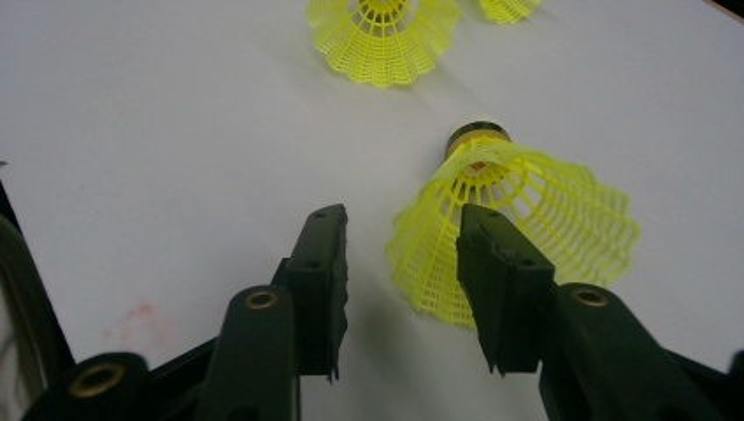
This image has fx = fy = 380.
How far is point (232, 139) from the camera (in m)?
0.15
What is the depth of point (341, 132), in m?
0.17
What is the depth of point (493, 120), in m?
0.19
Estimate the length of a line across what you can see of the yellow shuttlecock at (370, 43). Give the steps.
True size ≈ 6.2 cm
Opposite edges: (314, 43), (450, 43)
Apparent size = 450 - 314 = 136 px
